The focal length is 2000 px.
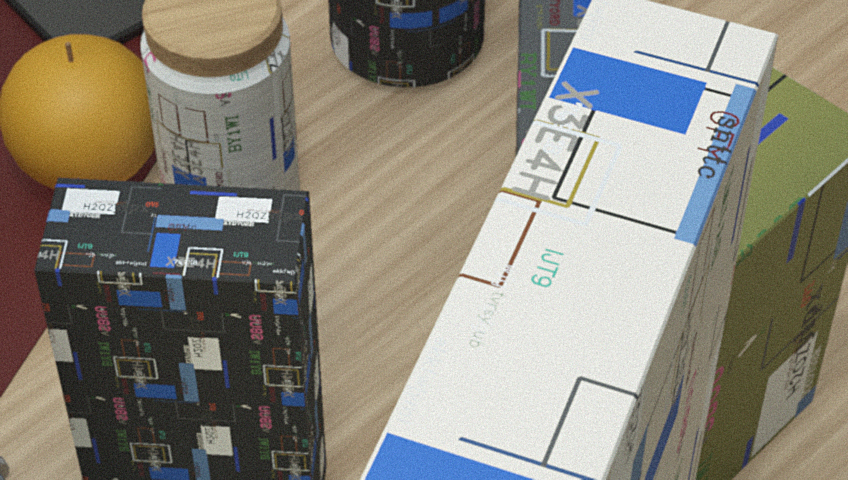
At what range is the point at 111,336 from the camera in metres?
0.70

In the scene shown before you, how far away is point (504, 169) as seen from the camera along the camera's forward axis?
940 millimetres

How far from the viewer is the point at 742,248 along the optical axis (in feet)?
2.26

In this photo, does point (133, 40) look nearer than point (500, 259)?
No

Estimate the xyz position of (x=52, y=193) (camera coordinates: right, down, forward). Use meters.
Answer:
(-0.172, -0.022, 0.928)

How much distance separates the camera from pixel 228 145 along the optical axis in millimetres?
857

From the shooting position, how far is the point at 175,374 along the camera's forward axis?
71.7cm

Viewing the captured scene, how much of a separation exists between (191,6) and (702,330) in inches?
12.94

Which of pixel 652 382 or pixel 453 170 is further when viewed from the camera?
pixel 453 170

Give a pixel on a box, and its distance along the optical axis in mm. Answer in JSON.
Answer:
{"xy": [185, 330], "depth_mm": 697}

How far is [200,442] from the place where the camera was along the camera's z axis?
0.75 metres

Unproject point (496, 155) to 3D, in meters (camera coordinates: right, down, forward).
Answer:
(0.034, -0.040, 0.946)

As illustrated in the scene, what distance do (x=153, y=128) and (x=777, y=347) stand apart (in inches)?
11.43

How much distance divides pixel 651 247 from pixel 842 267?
0.29 meters

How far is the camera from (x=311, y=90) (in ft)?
3.19

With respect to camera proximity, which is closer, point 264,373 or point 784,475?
point 264,373

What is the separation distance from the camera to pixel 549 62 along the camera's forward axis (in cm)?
93.7

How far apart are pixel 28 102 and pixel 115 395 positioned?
203 mm
